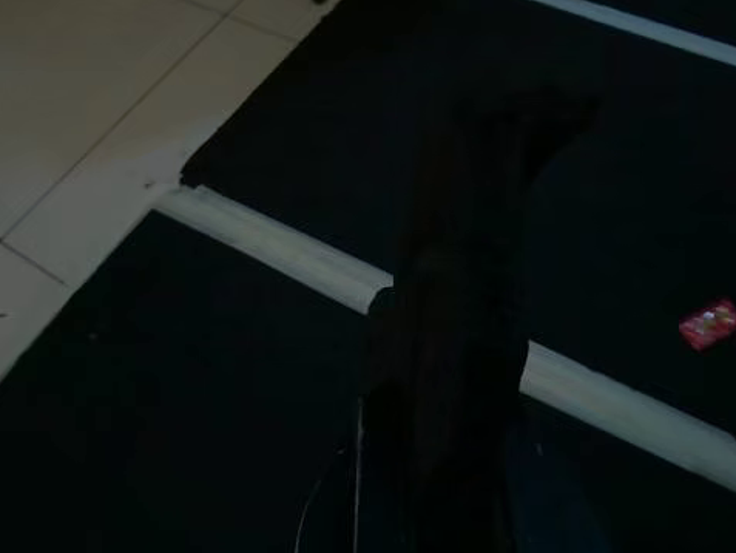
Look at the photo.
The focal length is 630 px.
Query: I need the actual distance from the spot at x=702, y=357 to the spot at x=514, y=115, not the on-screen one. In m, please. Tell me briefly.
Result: Roughly 0.774 metres in a straight line.
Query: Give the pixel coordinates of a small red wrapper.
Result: x=713, y=325
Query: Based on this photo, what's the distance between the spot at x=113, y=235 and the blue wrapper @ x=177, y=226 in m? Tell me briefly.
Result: I can't spot any blue wrapper.
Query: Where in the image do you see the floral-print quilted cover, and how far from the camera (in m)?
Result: I don't see any floral-print quilted cover in this image.
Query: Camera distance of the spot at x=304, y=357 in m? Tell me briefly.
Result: Close to 0.823 metres.
